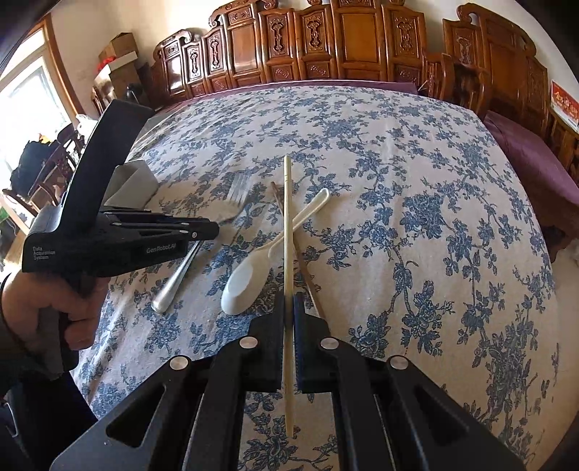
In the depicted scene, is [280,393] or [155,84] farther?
[155,84]

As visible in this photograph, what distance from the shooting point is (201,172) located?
1.040ft

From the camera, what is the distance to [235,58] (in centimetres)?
104.1

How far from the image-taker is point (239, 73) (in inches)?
43.51

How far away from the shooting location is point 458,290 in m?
0.14

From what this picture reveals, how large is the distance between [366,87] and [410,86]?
240 millimetres

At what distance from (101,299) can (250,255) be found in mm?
134

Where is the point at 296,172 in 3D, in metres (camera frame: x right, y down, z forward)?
(0.011, -0.090, 0.268)

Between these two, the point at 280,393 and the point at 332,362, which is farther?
the point at 280,393

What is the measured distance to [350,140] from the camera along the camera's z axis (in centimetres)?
29.7

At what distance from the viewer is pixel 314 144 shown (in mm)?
303

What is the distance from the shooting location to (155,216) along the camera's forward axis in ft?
0.60

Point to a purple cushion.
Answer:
(535, 167)

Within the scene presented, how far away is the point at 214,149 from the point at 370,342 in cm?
37.4

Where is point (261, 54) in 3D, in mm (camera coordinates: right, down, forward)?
(-161, -1147, 971)

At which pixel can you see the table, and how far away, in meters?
[415,217], 0.195 meters

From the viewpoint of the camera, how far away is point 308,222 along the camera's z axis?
0.709 feet

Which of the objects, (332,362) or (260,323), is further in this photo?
(260,323)

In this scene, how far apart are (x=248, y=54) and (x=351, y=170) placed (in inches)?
53.48

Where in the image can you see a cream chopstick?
[287, 225]
